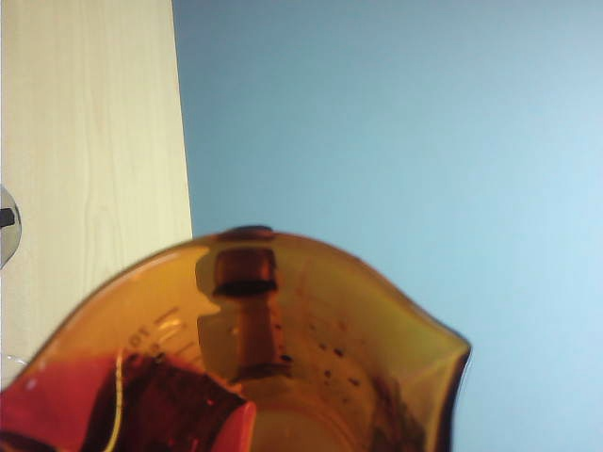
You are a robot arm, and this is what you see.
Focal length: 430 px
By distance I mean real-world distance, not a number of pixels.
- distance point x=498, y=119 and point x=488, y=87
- 2 in
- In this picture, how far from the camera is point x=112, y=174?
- 19 in
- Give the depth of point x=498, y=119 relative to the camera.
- 24 in
